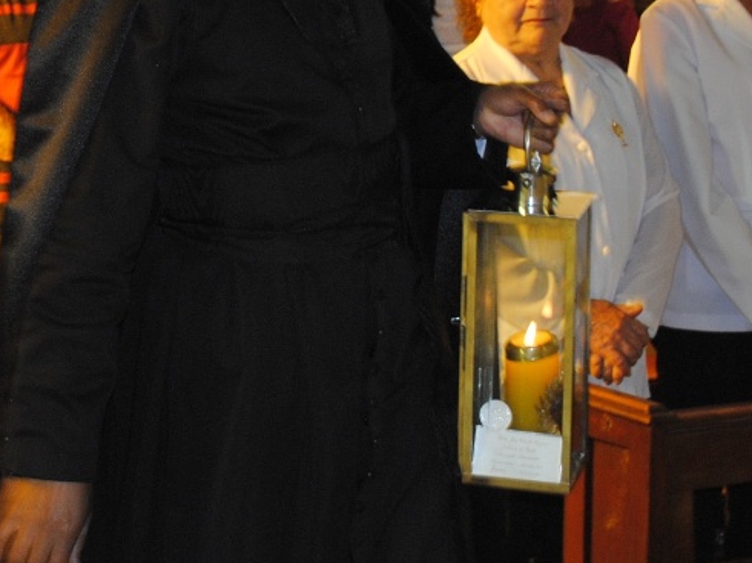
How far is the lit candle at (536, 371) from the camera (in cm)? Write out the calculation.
Opposite edges: (534, 322), (531, 431)
True size: about 14.9 cm
Size in the image = sqrt((534 - 531)^2 + (431 - 322)^2) = 109 px
Focal length: about 2040 px
Distance from the camera = focal length * true size / size in the image = 2040 * 14.9 / 109 = 278.9 cm
